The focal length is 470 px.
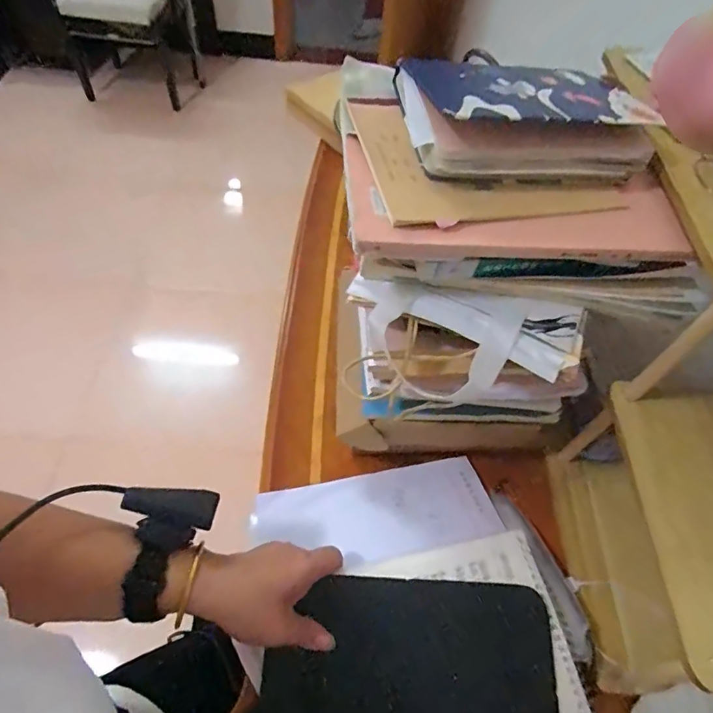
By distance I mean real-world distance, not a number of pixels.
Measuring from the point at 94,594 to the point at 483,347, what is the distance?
33.9 cm

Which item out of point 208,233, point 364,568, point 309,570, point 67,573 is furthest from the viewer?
point 208,233

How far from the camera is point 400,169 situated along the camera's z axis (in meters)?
0.380

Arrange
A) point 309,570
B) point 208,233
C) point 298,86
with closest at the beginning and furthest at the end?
point 309,570 → point 298,86 → point 208,233

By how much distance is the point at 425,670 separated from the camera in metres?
0.408

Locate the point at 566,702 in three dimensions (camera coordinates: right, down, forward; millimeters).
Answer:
(175, 290, 394)

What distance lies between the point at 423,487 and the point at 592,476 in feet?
0.631

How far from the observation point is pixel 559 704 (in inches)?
15.43

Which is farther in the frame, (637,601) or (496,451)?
(496,451)

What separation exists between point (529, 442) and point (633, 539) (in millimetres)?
139

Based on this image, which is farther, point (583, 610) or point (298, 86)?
point (298, 86)

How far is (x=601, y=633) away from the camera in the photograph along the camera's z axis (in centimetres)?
45.1

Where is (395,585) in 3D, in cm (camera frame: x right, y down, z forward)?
(3.6, 21.2, 43.4)

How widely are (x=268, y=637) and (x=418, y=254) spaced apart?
0.332m

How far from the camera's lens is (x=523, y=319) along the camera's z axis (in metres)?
0.391

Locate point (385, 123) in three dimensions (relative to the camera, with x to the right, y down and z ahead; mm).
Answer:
(25, -202, 408)

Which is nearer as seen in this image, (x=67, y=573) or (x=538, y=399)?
(x=67, y=573)

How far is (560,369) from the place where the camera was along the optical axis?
0.370m

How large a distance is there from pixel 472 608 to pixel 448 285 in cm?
29.2

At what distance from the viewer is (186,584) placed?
349 millimetres

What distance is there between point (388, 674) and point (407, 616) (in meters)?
0.048

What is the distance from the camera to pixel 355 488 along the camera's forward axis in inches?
20.50

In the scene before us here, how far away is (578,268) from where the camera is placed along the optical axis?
1.319ft
